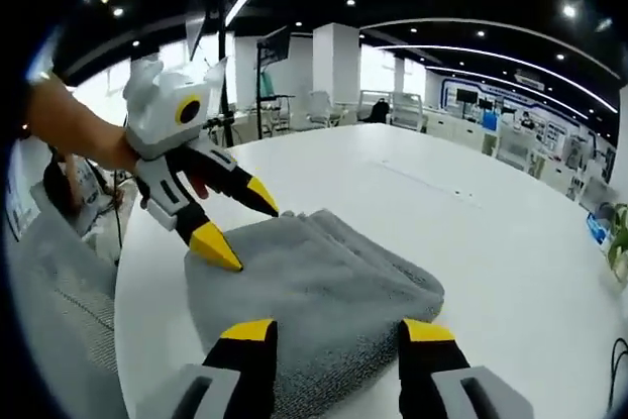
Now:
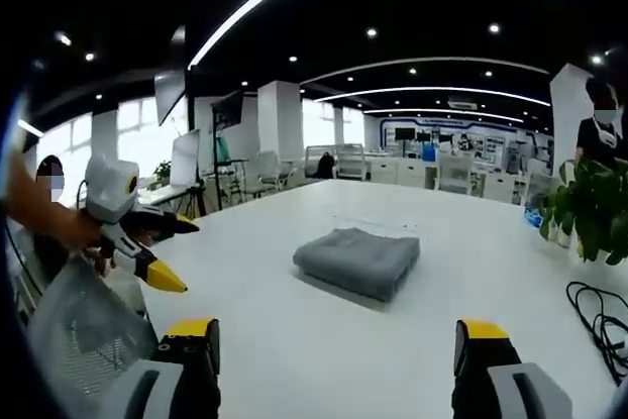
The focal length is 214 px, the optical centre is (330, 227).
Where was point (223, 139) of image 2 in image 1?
[267, 74]
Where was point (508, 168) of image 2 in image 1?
[568, 160]
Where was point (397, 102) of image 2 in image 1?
[462, 63]
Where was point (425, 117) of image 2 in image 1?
[489, 85]
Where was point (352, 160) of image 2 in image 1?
[409, 110]
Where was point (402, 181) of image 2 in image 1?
[459, 141]
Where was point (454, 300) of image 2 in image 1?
[499, 330]
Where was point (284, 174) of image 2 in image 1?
[335, 115]
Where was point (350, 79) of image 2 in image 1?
[414, 30]
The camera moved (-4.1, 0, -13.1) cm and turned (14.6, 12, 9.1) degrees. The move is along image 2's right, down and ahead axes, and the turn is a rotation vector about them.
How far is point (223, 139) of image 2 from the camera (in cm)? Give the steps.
Match in image 1: (267, 74)
Lens distortion: too large to triangulate
Estimated depth: about 174.7 cm
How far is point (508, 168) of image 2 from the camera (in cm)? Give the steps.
Match in image 1: (568, 160)
Lens distortion: too large to triangulate
Estimated depth: about 228.9 cm
